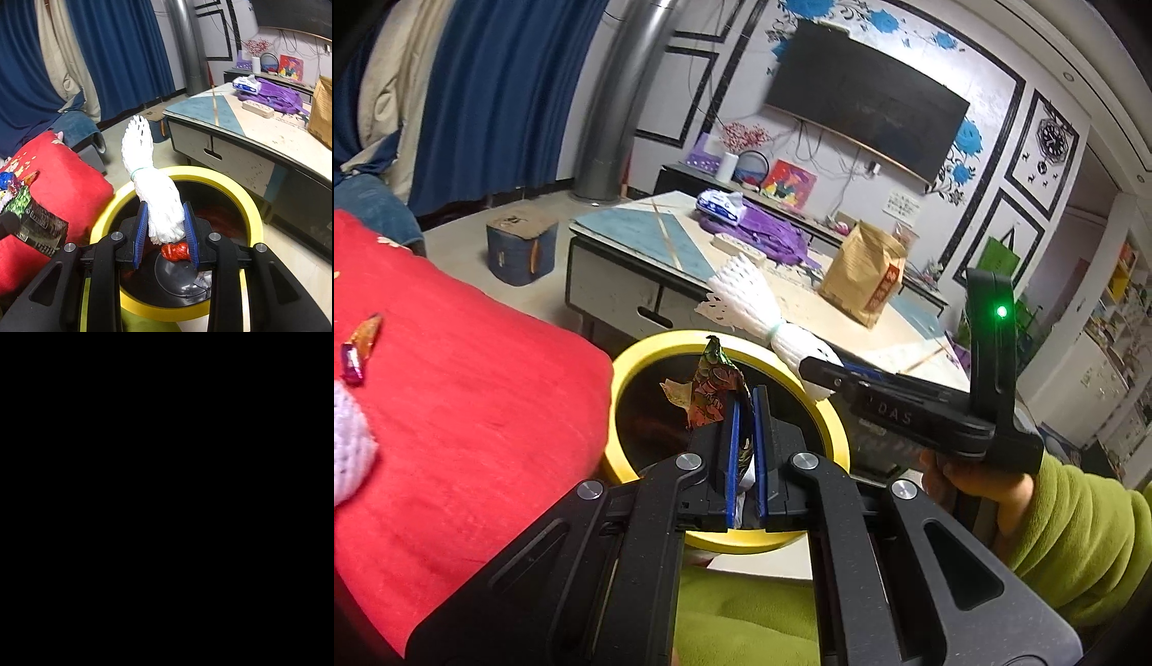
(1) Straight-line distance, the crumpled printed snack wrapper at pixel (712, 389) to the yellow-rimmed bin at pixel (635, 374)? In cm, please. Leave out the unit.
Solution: 23.2
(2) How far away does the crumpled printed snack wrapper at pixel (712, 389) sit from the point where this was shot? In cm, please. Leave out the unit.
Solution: 12.7
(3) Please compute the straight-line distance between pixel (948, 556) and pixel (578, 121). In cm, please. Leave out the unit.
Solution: 262.3
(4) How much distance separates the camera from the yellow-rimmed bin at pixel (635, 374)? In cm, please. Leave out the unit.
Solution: 33.2
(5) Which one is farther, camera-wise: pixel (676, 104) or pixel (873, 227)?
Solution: pixel (676, 104)
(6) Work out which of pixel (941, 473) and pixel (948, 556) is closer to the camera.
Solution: pixel (948, 556)
